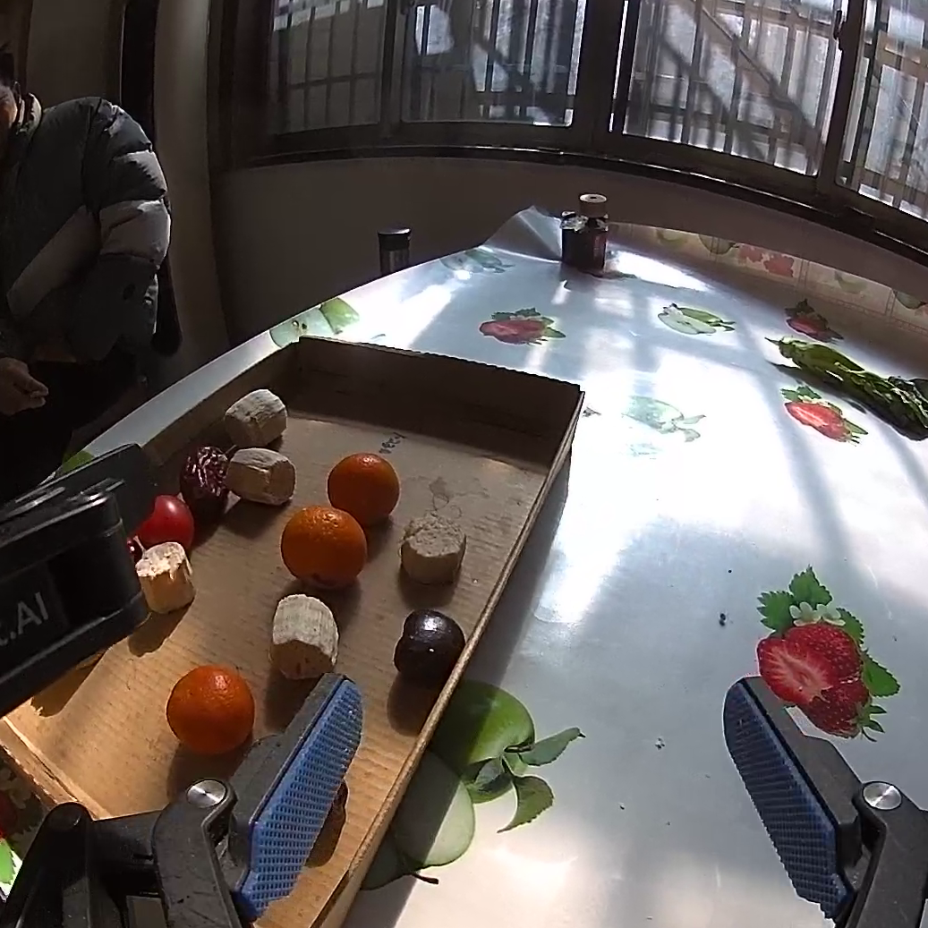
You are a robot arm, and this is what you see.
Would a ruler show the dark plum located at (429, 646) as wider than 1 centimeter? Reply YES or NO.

YES

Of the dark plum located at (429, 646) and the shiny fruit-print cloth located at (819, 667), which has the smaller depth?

The dark plum

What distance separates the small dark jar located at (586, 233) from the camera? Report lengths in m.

0.597 meters

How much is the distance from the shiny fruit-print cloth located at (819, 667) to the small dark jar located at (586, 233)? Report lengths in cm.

57.5 centimeters

